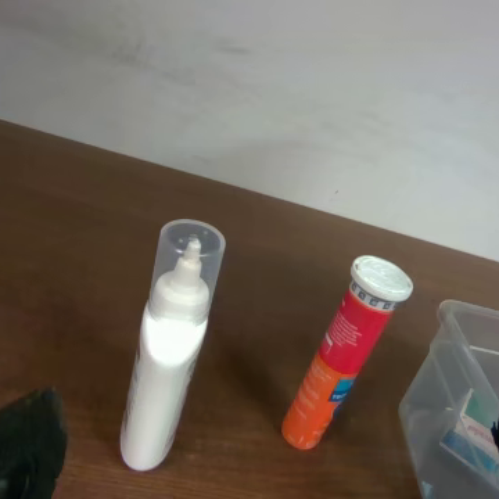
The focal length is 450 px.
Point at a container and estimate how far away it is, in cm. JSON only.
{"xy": [495, 348], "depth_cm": 32.7}
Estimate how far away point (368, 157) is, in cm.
61.0
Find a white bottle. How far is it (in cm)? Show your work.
Position in the image: (193, 241)
Opposite edges: (140, 339), (197, 352)
Span in pixels = √((197 - 140)² + (352 - 339)²) = 58 px
Real span ≈ 2.6 cm
Depth = focal length × real span / span in pixels = 450 × 2.6 / 58 = 20.2 cm
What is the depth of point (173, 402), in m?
0.222
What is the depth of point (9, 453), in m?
0.076
